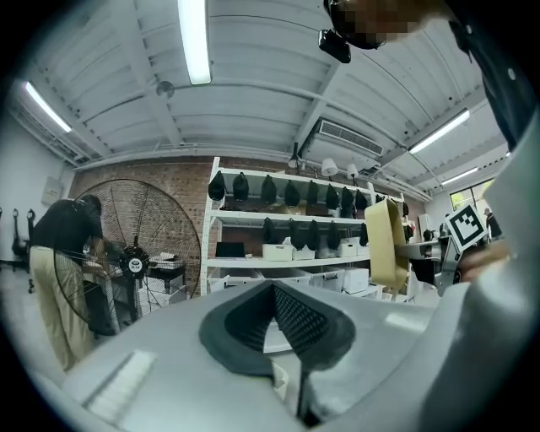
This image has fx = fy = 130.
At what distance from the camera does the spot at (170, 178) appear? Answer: 1.65 m
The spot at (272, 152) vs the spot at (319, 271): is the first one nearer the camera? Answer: no
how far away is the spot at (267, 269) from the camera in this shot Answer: 1.43 m
